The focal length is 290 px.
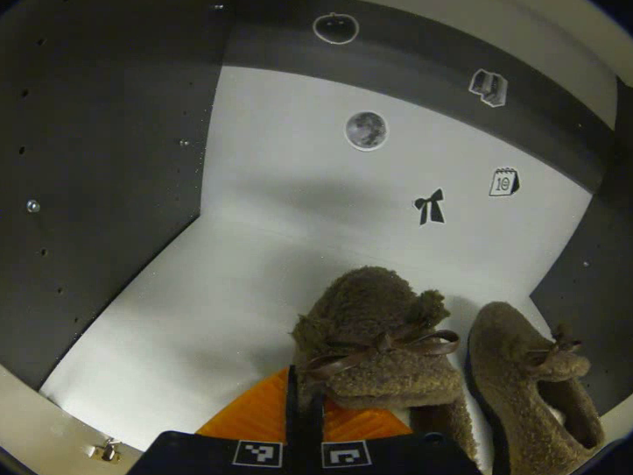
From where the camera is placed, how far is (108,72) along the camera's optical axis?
89mm

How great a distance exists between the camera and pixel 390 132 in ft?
0.807

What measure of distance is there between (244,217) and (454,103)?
10.52 inches

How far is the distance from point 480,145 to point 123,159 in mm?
308

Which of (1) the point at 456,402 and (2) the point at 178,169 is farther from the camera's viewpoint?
(2) the point at 178,169

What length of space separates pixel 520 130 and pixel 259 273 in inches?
12.50

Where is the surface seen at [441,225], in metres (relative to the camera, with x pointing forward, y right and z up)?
(0.296, 0.142, 0.016)

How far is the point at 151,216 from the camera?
204 mm

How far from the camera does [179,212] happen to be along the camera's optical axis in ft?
0.834

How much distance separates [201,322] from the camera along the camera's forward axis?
0.185m

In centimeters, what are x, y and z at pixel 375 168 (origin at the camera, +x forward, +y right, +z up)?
(27.0, 5.9, 7.9)

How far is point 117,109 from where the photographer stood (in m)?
0.114

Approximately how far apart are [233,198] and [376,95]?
0.650 feet

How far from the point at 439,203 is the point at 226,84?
0.861 feet

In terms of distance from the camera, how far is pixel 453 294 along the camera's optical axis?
0.308 metres

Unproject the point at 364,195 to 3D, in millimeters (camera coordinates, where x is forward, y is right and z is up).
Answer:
(289, 51, 50)

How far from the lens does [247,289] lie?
0.758ft

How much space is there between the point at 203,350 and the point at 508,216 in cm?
34.2

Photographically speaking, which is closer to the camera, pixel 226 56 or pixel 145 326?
pixel 145 326

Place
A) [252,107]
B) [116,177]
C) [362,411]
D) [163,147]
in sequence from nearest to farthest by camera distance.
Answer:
[362,411], [116,177], [163,147], [252,107]

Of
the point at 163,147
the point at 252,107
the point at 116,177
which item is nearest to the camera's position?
the point at 116,177

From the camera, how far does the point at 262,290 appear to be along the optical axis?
0.774 feet

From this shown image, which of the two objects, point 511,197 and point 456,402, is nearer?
point 456,402
